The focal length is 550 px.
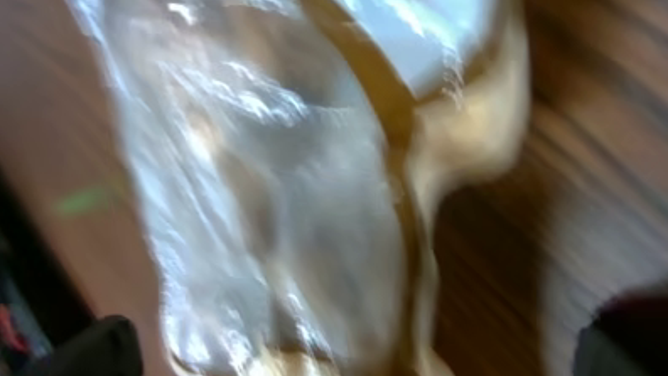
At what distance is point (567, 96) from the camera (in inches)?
3.22

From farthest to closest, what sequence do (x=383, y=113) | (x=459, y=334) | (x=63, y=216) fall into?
(x=63, y=216) > (x=459, y=334) > (x=383, y=113)

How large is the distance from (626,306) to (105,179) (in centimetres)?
22.7

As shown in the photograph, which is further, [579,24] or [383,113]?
[383,113]

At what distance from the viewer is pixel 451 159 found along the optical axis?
96mm

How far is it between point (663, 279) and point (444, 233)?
0.041 m

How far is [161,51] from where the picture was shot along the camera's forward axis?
11.9 cm

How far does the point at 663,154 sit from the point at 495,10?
33mm

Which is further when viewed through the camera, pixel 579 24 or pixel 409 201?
pixel 409 201

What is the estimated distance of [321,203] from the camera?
0.110 meters

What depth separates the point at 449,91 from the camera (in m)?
0.090

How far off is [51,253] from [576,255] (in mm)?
374

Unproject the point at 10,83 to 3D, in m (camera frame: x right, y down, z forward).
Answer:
(-0.183, -0.060, 0.318)

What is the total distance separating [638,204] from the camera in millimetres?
80

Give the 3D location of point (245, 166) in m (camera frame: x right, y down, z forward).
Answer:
(-0.018, -0.005, 0.116)

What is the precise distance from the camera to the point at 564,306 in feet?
0.317

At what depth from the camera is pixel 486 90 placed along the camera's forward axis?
8.7cm

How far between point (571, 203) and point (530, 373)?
40 millimetres

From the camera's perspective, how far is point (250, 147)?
0.113 meters

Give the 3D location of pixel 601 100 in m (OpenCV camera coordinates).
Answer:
(0.040, -0.013, 0.078)

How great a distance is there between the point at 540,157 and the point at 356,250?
0.040 m

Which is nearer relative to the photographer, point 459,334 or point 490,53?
point 490,53

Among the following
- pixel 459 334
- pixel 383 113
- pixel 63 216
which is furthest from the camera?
pixel 63 216
